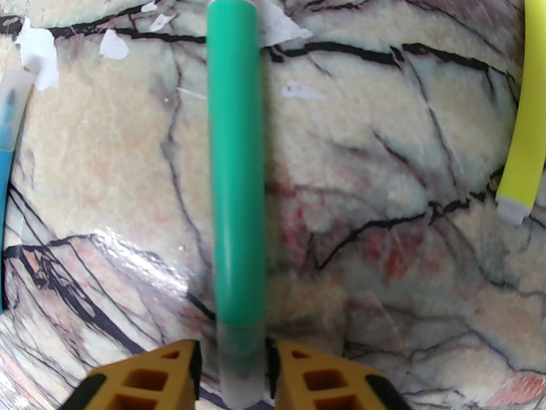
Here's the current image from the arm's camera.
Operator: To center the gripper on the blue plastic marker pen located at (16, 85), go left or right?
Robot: left
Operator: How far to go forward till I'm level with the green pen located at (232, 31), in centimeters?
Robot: 3.6 centimeters
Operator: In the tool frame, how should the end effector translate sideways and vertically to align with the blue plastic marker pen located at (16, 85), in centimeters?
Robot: 9.7 centimeters to the left, 7.1 centimeters up
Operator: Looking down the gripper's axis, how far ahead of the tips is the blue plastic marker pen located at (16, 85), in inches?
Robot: 2.1 inches
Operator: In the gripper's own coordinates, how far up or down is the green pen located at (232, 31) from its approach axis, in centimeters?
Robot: 8.3 centimeters up
